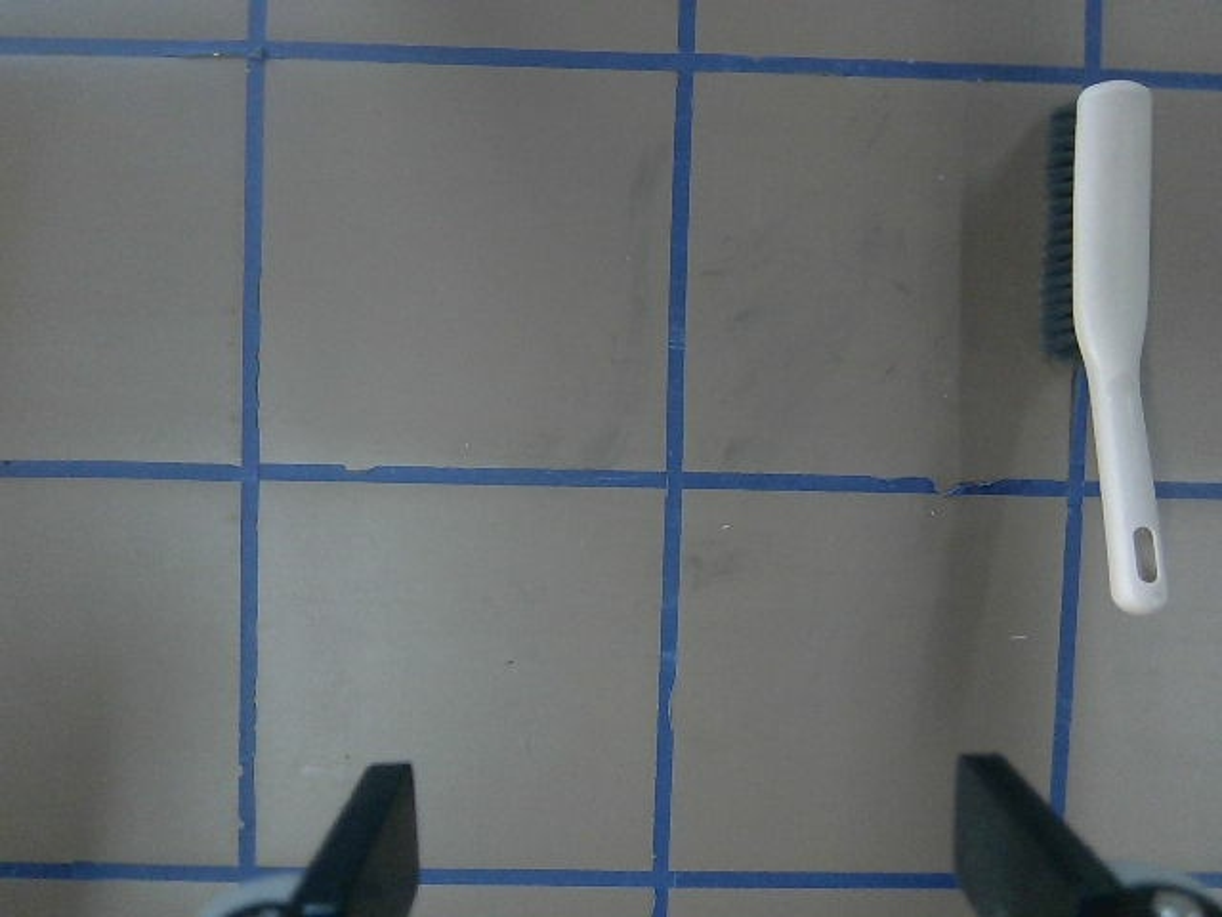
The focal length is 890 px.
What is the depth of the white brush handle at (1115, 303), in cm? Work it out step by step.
True span: about 26.8 cm
Endpoints: (1108, 83), (1125, 610)
Span in pixels = sqrt((1125 - 1108)^2 + (610 - 83)^2) = 527 px
Depth = focal length * true span / span in pixels = 890 * 26.8 / 527 = 45.3 cm
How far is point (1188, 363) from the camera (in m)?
0.513
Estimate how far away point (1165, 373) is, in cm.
51.3
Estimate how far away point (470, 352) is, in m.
0.504
